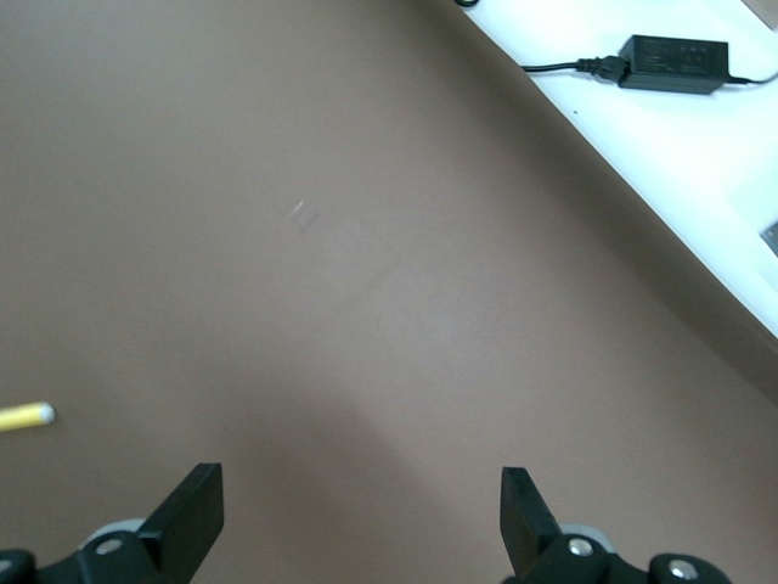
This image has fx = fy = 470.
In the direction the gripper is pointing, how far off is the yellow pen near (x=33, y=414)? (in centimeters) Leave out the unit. 26.1
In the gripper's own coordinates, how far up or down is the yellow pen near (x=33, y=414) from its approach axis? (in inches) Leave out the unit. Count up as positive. -2.7
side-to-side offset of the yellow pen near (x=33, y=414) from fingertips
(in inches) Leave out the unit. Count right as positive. -12.7
